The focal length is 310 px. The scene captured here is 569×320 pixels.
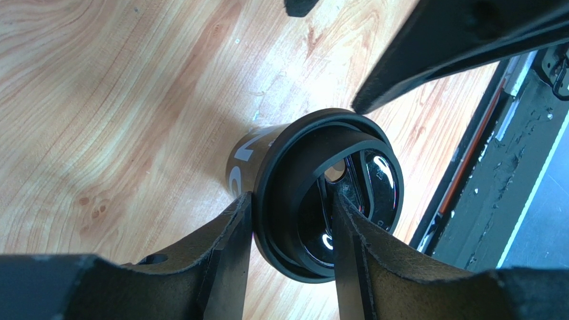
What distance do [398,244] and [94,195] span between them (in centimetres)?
19.0

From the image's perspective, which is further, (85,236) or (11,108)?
(85,236)

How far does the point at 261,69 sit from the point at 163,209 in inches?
4.84

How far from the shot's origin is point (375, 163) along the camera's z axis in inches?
5.88

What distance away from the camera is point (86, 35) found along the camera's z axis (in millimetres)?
186

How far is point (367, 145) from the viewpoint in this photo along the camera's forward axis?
0.137 m

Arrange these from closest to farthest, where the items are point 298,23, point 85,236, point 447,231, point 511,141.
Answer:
point 85,236 → point 298,23 → point 447,231 → point 511,141

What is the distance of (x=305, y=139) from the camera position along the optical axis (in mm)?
142

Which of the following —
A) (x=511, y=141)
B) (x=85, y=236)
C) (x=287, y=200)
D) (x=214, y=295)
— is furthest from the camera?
(x=511, y=141)

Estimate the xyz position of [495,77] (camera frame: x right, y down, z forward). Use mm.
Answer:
(242, -95, 344)

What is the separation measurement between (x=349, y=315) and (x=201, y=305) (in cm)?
4.8

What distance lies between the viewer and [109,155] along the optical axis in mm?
199

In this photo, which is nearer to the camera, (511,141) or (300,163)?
(300,163)

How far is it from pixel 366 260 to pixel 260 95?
0.588ft

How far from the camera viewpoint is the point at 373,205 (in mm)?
152

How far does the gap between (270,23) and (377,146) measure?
14.0 centimetres

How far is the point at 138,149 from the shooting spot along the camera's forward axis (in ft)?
0.674

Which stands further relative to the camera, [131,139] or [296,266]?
[131,139]

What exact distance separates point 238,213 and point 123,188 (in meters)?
0.128

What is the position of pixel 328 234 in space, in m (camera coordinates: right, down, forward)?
(0.020, 0.034, 0.142)

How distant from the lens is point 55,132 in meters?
0.186

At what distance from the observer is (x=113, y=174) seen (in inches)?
7.91

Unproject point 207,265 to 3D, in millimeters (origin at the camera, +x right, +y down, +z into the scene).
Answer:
(-18, 24, 72)
